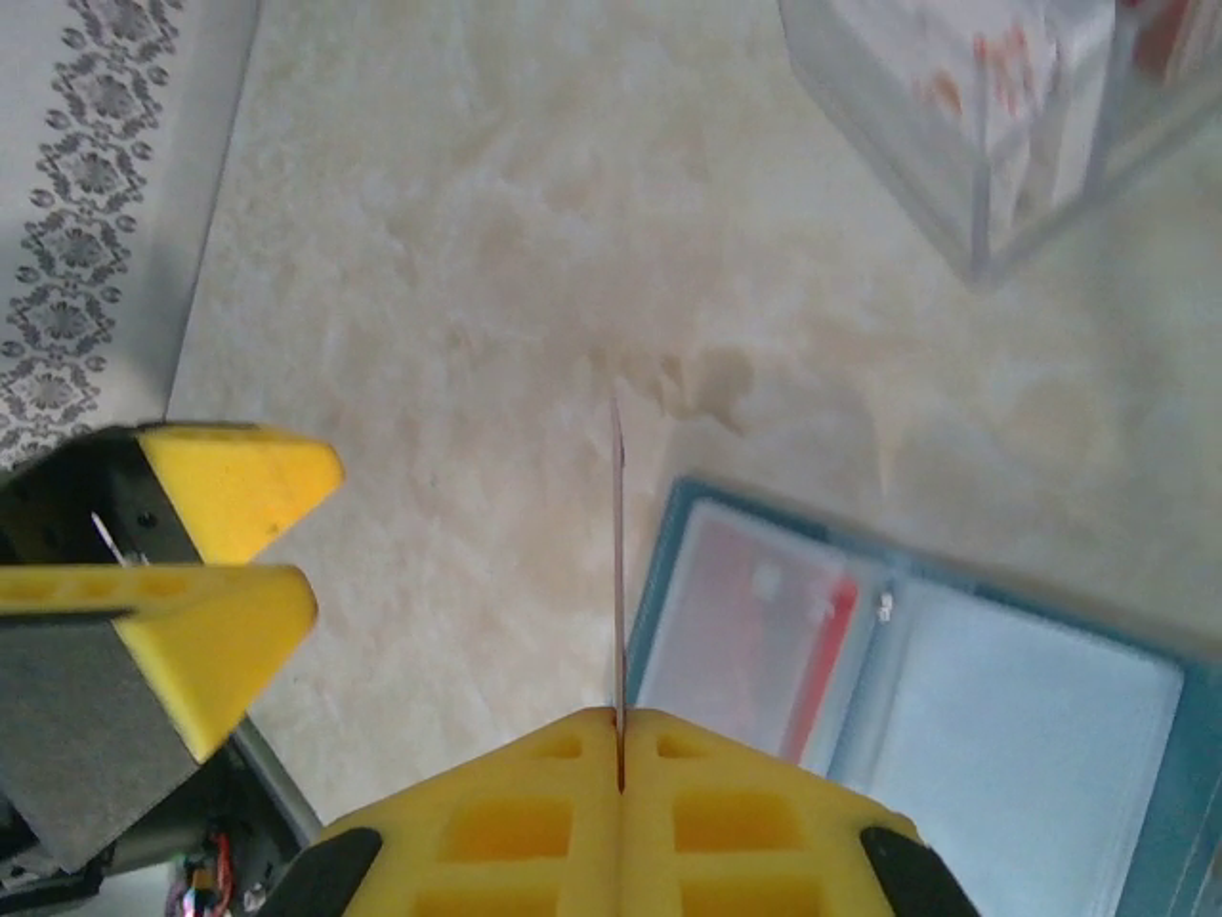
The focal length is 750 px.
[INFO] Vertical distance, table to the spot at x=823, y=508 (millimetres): 0
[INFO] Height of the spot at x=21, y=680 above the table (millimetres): 175
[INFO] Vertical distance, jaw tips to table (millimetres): 135
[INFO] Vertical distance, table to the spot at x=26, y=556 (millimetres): 162
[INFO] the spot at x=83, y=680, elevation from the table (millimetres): 166
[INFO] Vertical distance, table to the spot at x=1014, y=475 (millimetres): 0
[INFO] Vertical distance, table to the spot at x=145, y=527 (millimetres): 125
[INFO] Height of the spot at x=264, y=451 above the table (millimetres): 98
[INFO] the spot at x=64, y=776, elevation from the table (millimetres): 166
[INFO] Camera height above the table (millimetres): 208
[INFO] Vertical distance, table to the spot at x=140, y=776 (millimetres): 154
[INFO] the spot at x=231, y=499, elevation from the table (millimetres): 104
